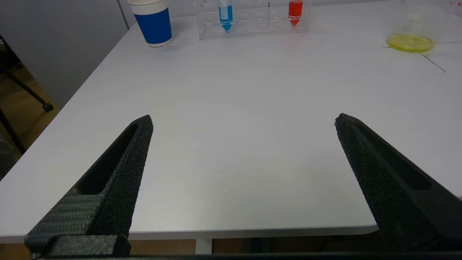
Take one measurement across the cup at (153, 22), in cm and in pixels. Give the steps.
Physical size ≈ 6.5 cm
Edges: (138, 24), (169, 20)
Size in pixels = √((169 − 138)² + (24 − 20)²) = 31 px
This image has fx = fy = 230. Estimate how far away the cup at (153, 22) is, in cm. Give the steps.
Distance = focal length × physical size ÷ size in pixels = 230 × 6.5 ÷ 31 = 48.2 cm
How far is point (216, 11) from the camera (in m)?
0.596
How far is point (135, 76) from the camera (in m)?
0.440
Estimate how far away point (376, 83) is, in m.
0.362
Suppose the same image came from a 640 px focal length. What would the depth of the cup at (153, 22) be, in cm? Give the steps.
Distance = focal length × physical size ÷ size in pixels = 640 × 6.5 ÷ 31 = 134.2 cm
